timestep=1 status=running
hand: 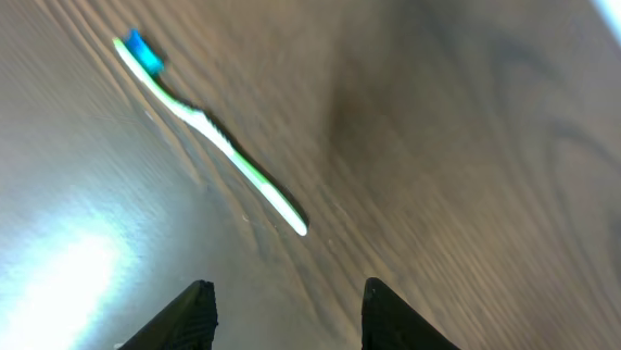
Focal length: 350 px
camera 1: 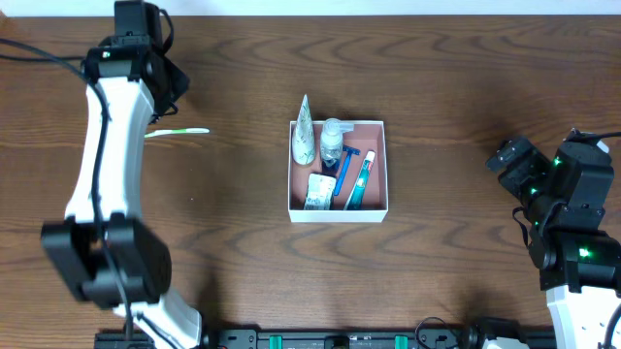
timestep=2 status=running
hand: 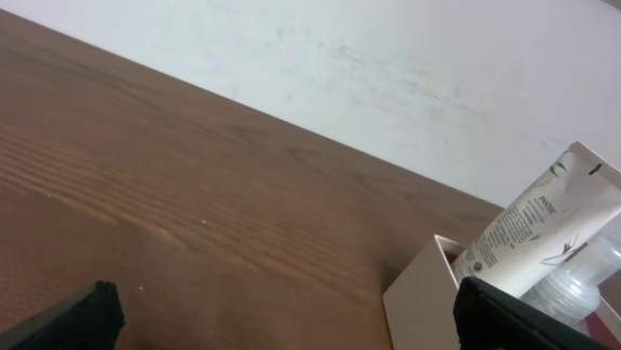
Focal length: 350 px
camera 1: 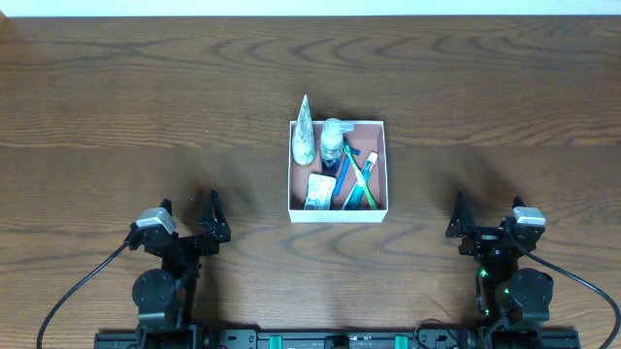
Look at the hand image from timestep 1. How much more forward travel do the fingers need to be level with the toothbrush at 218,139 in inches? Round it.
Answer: 7 inches
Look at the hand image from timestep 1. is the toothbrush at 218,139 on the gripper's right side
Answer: No
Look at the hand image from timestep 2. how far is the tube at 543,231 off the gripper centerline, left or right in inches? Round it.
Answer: 7 inches to the right
